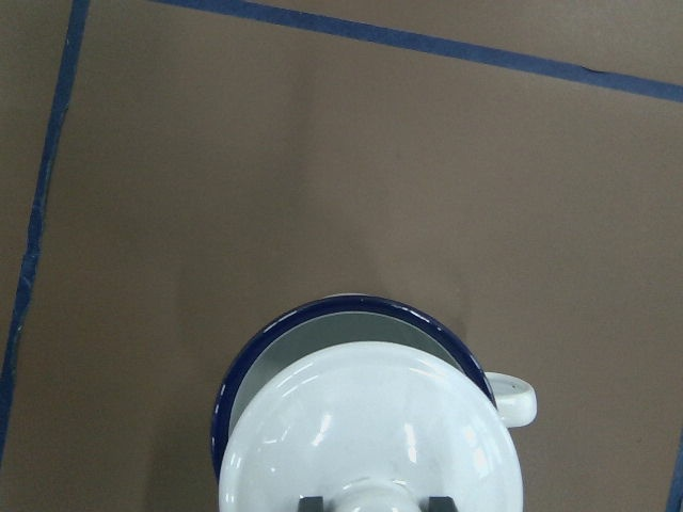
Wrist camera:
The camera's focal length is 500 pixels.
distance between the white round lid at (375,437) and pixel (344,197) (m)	0.16
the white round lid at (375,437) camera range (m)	0.15
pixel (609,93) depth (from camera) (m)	0.29
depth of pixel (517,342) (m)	0.29
